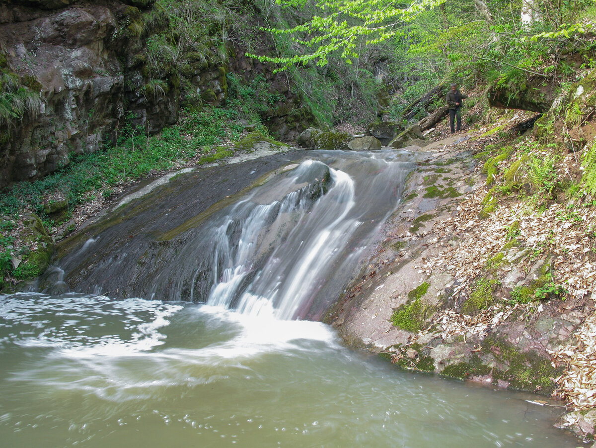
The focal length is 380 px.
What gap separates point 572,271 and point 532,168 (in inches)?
77.6

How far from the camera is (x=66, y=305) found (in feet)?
24.0

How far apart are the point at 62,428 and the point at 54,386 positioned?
3.28 feet

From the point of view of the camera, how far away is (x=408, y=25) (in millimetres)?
18391

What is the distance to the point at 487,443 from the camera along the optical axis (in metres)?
3.10

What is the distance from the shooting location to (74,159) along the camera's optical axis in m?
11.7

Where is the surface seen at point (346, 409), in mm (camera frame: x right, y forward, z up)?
(461, 3578, -1744)

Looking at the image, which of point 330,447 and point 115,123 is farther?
point 115,123

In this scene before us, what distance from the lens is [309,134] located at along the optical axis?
15.8 meters

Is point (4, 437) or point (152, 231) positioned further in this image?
point (152, 231)

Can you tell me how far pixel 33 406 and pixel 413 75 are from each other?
27.7 metres

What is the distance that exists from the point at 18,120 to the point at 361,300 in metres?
9.91

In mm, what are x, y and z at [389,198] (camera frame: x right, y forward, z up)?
(1985, 8234, 560)

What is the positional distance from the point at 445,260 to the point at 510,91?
4.04 m

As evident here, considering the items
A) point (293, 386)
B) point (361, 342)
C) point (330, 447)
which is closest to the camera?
point (330, 447)

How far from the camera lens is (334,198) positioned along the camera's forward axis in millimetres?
8766

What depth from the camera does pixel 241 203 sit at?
905 cm

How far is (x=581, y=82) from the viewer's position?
562cm

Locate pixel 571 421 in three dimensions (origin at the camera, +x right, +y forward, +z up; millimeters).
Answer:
(2289, 3176, -1652)

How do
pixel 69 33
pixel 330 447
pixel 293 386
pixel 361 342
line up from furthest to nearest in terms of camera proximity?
pixel 69 33 > pixel 361 342 > pixel 293 386 > pixel 330 447

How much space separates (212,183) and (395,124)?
1184 cm

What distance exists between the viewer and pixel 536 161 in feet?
18.1

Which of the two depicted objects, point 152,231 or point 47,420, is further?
point 152,231
